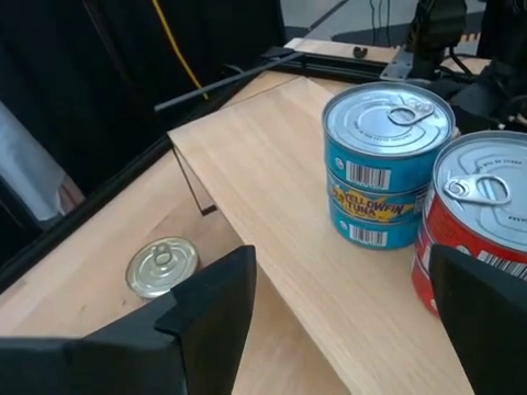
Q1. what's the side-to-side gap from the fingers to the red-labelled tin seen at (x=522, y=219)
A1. Roughly 9.7 centimeters right.

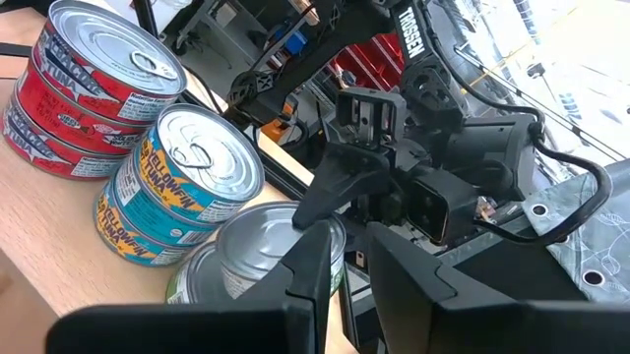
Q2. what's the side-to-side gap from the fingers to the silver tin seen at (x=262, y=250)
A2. Roughly 4.7 centimeters left.

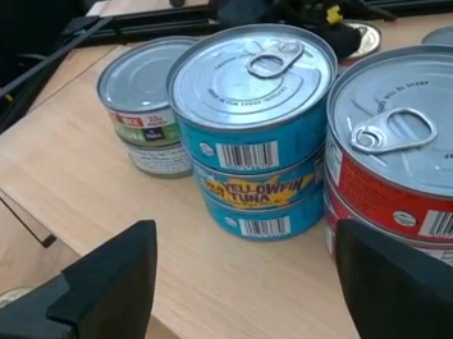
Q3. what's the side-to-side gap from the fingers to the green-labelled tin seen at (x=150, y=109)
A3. Roughly 4.3 centimeters left.

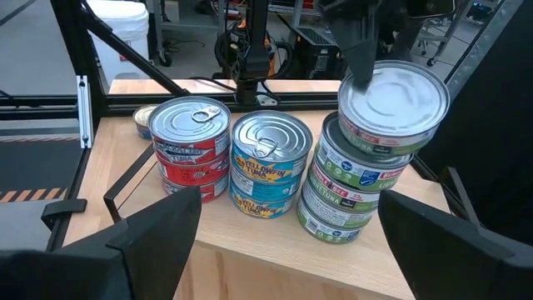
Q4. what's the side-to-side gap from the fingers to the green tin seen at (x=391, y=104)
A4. Roughly 8.9 centimeters right.

